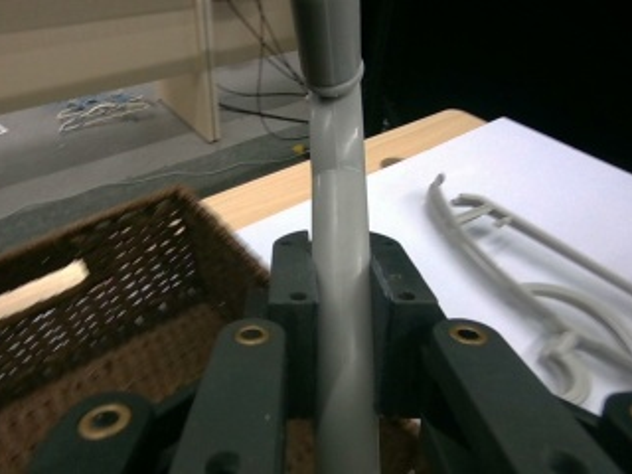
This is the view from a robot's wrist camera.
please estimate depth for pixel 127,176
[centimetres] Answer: 163.5cm
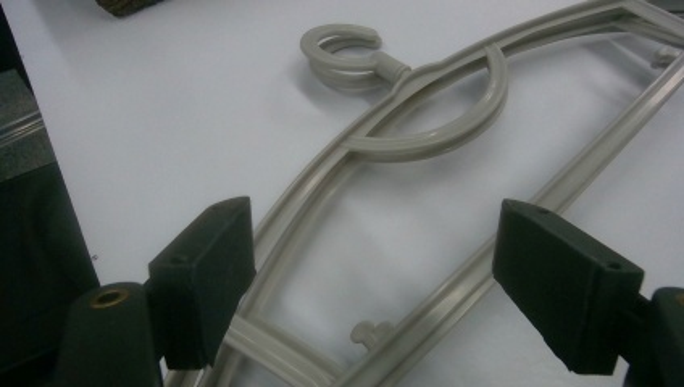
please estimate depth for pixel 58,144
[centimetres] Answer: 22.2cm
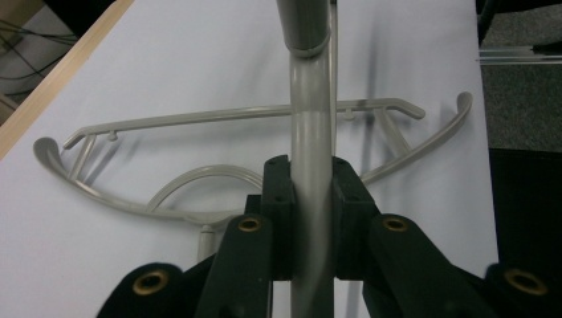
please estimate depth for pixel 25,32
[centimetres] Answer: 130.9cm
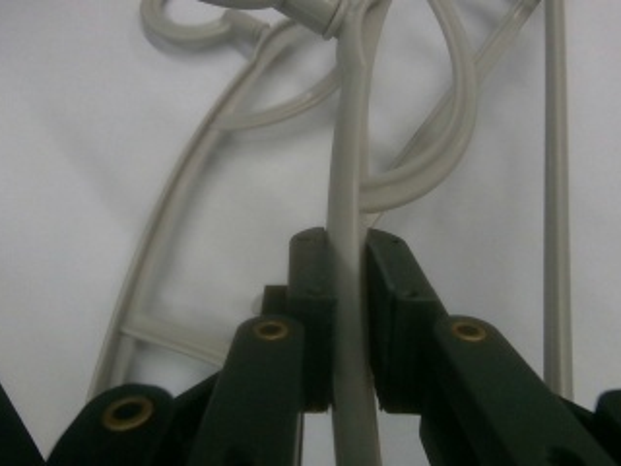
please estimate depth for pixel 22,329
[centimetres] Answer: 18.6cm
